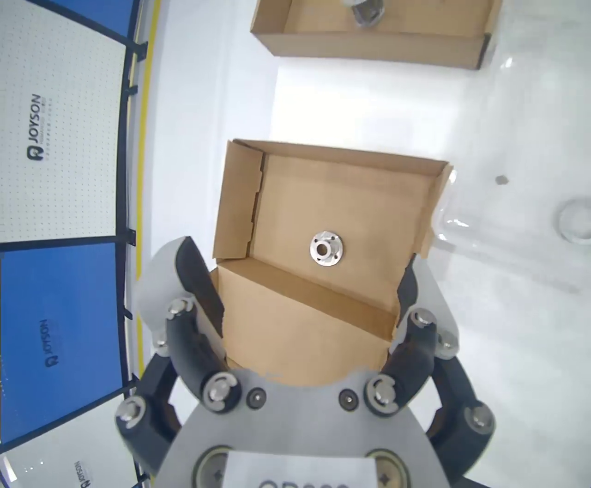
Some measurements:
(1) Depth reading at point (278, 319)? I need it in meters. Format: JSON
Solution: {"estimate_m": 0.33}
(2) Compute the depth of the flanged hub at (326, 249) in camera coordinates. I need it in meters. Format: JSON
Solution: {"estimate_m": 0.34}
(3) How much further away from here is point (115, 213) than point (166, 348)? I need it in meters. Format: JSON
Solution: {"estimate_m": 1.08}
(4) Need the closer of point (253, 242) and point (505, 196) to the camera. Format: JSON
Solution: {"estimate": "point (505, 196)"}
